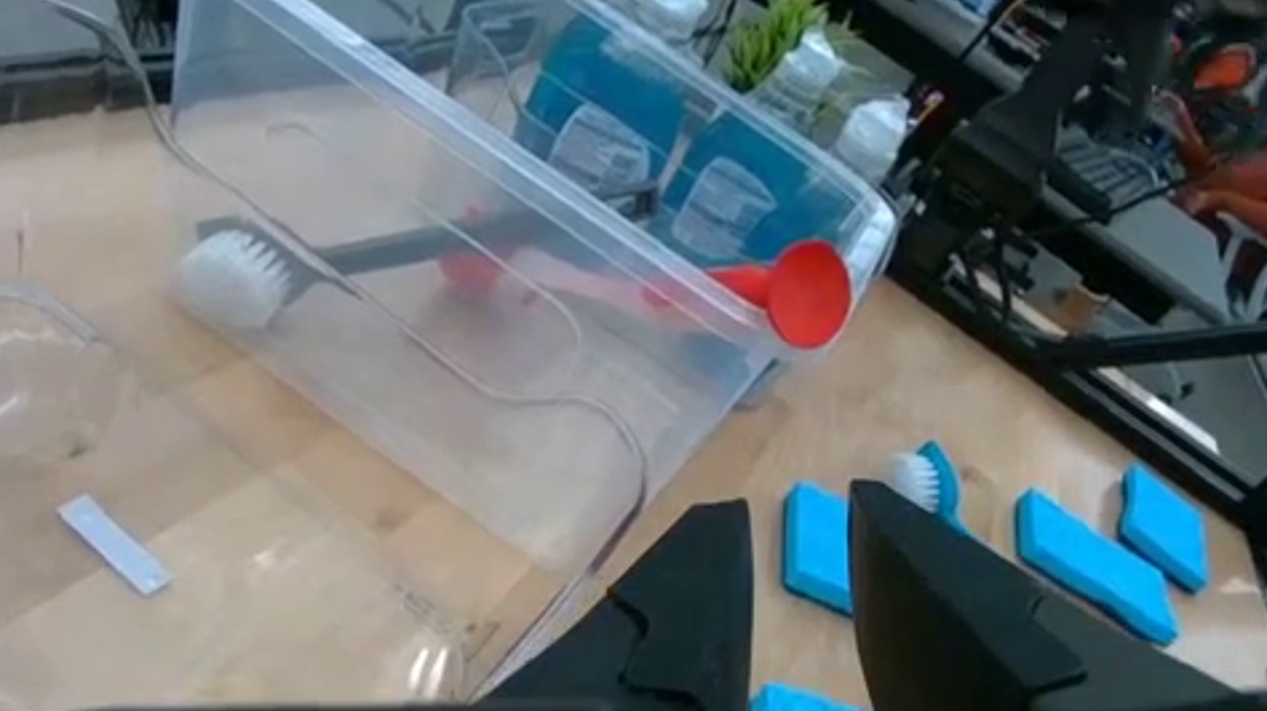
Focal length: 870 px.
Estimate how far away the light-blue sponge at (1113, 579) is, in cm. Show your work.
True size: about 11.0 cm
Endpoints: (1017, 517), (1174, 619)
Apparent size = sqrt((1174 - 1017)^2 + (619 - 517)^2) = 187 px
Distance = focal length * true size / apparent size = 870 * 11.0 / 187 = 51.2 cm
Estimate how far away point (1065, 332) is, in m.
0.812
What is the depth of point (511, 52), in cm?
42.7
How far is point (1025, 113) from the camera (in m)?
0.696
